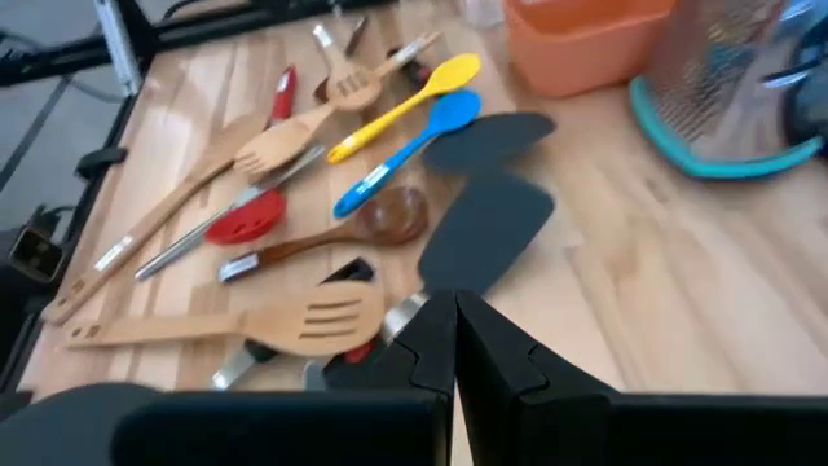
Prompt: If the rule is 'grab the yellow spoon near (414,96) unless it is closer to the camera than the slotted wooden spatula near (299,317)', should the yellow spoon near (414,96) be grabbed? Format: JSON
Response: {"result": "yes"}

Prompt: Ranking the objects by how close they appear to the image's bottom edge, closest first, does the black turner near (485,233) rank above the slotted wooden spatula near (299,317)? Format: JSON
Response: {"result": "no"}

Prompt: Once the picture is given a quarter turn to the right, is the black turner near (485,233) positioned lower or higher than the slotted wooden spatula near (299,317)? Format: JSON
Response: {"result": "lower"}

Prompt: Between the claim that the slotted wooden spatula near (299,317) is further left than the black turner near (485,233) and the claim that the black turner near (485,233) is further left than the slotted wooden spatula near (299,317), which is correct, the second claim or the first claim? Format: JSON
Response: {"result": "the first claim"}

